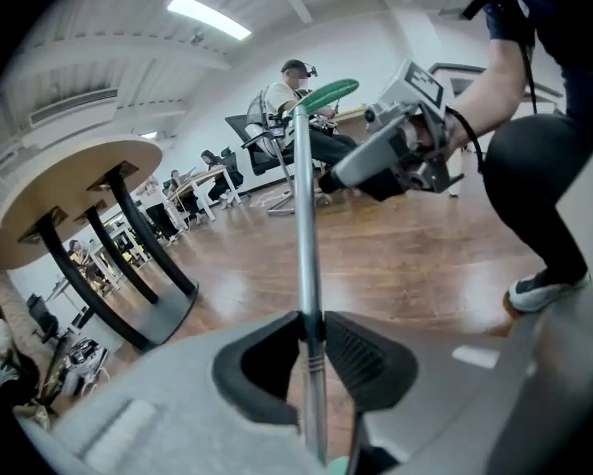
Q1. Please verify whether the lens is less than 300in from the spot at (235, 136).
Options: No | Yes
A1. Yes

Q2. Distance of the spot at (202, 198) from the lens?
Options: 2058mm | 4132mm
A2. 2058mm

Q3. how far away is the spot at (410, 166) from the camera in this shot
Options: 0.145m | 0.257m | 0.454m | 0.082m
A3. 0.145m

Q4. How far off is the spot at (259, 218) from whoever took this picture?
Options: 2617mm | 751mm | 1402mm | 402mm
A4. 1402mm

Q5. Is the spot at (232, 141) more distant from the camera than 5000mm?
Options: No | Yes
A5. No

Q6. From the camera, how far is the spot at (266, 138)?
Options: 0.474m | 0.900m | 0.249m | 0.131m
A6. 0.900m

